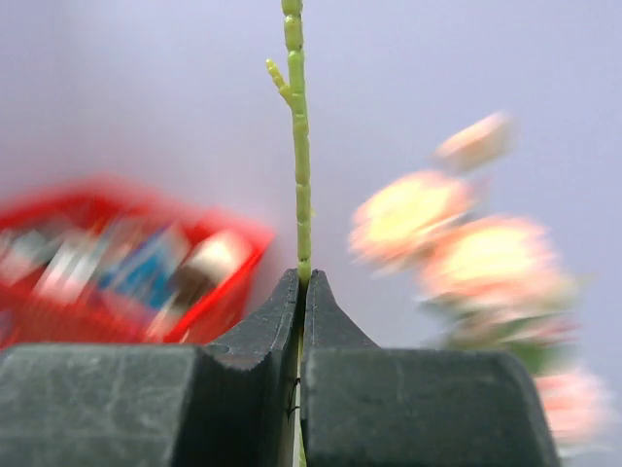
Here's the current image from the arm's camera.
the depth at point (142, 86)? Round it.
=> 73 cm
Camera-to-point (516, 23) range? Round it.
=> 48 cm
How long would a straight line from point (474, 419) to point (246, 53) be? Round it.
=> 70 cm
